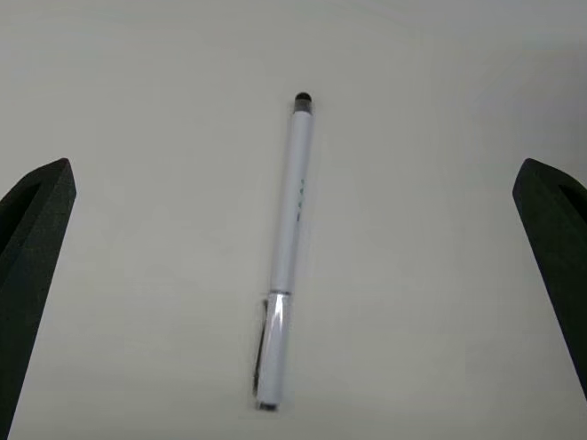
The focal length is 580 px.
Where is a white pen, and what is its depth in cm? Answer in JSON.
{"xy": [271, 351], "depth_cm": 25.9}
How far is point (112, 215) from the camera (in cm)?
28.2
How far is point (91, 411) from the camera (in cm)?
25.1
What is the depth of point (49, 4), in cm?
32.2
